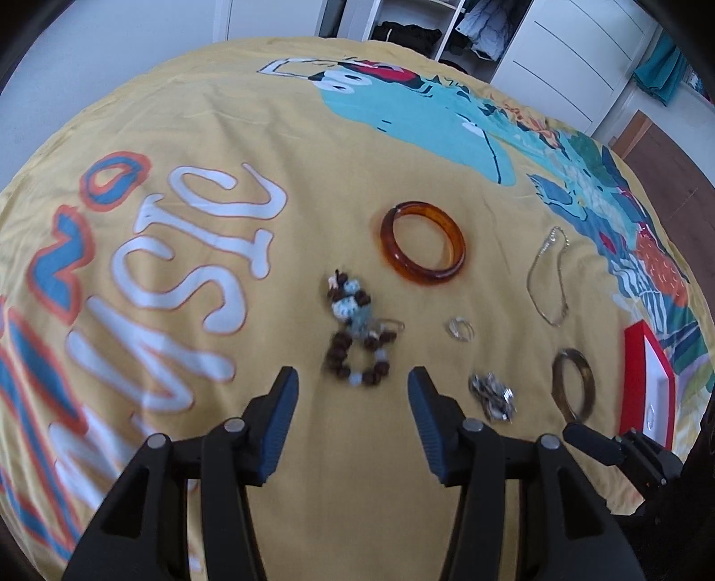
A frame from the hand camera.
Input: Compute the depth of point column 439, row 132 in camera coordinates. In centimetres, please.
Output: 33.2 cm
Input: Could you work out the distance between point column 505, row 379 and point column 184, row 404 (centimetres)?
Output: 20.8 cm
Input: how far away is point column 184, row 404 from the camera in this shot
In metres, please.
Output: 0.115 m
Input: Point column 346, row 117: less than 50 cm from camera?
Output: yes
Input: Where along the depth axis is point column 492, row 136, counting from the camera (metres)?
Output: 0.398 m
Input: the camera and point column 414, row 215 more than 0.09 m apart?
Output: yes
